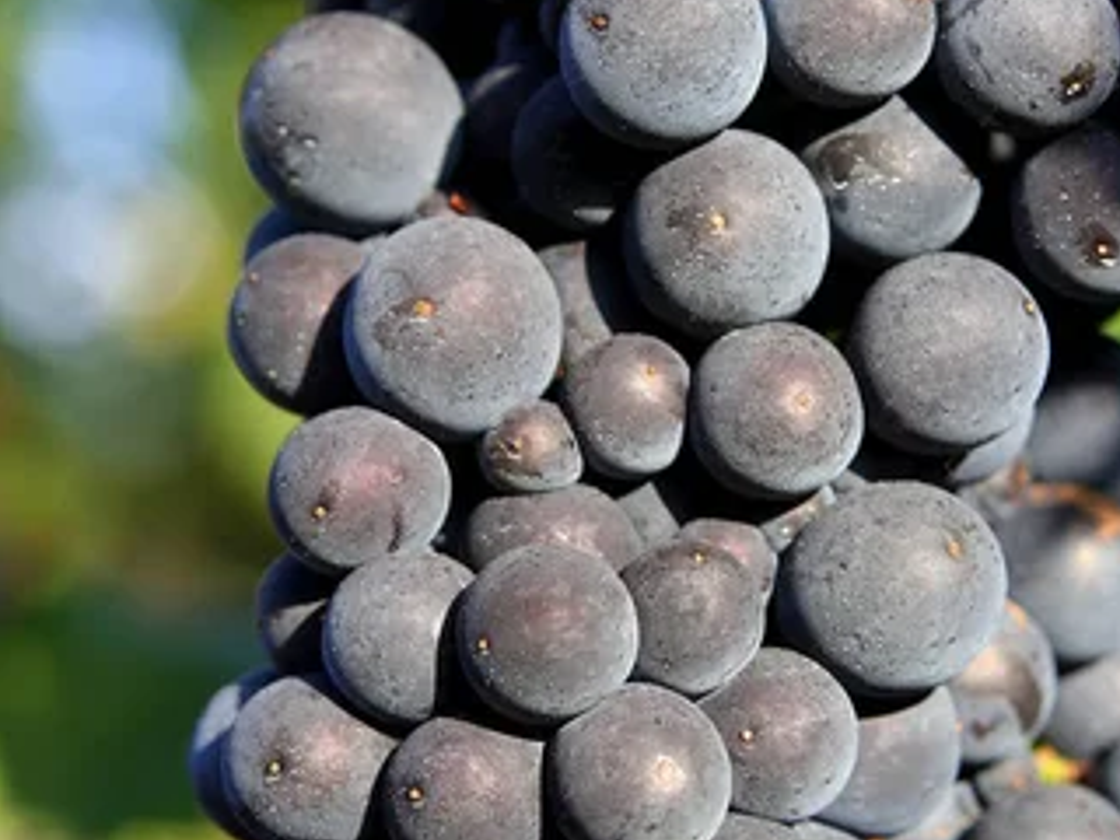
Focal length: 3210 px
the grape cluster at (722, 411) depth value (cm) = 22.3
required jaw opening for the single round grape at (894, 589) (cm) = 1.6
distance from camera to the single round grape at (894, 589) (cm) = 22.2
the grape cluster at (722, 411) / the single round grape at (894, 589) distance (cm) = 1.7
